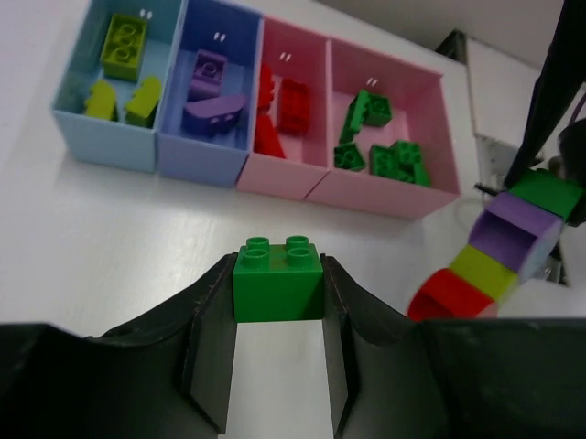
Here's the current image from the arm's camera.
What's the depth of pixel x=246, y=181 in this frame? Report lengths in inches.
13.7

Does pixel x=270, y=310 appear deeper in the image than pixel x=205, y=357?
yes

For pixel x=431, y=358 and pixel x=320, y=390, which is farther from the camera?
pixel x=320, y=390

